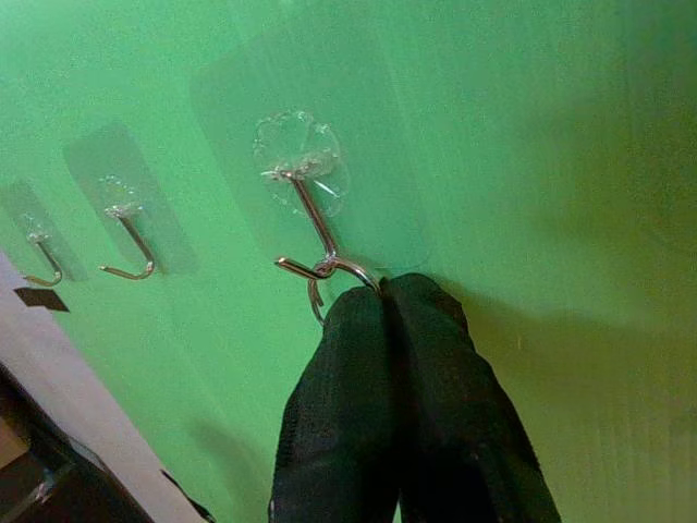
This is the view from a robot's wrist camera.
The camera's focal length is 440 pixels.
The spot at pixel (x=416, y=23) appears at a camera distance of 71 mm.
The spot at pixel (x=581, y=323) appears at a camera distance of 82 mm.
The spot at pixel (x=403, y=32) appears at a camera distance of 73 mm.
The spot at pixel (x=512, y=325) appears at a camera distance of 91 mm.
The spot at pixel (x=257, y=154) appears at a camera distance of 106 mm.
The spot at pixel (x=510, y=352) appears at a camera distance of 95 mm.
